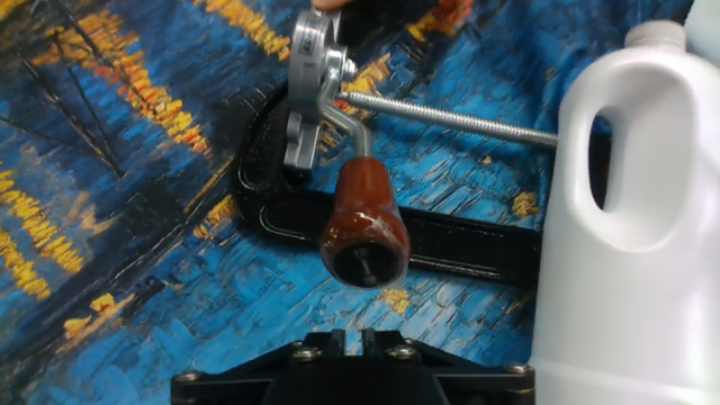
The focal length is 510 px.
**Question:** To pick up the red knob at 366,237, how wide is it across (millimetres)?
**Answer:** ~32 mm

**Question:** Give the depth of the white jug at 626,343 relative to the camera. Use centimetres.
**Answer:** ~29.7 cm

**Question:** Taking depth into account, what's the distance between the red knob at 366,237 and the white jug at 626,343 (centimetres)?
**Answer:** ~18.7 cm

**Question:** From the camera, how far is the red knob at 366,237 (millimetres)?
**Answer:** ~213 mm

